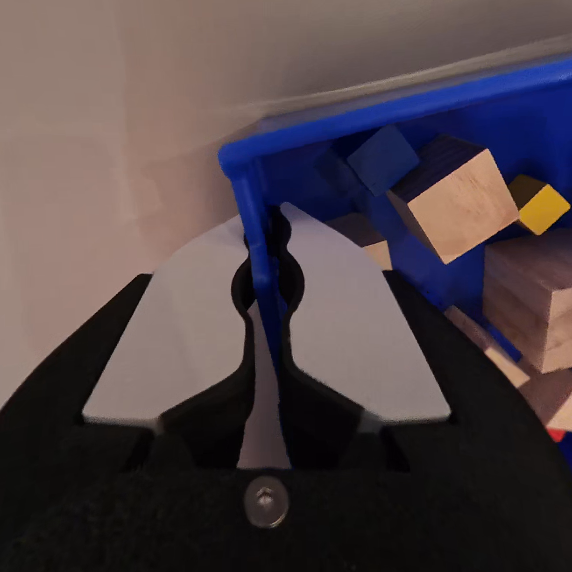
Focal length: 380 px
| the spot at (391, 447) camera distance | 6cm |
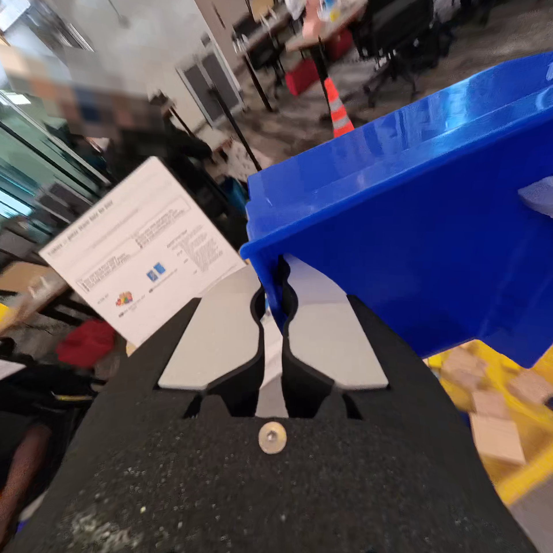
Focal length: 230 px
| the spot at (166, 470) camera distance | 4cm |
